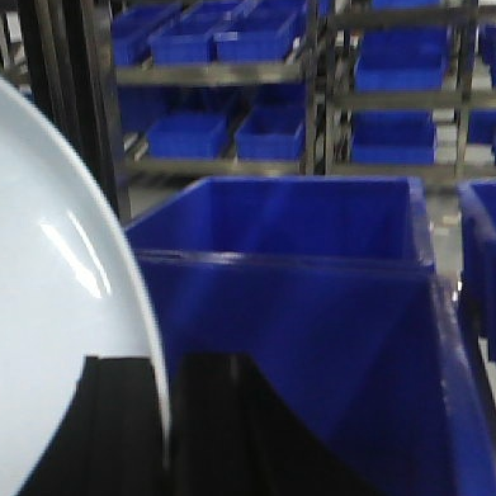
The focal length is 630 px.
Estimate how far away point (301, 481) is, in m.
0.080
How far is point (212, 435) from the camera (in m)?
0.096
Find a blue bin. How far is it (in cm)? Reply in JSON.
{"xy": [369, 222], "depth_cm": 96.5}
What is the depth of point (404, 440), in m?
0.550
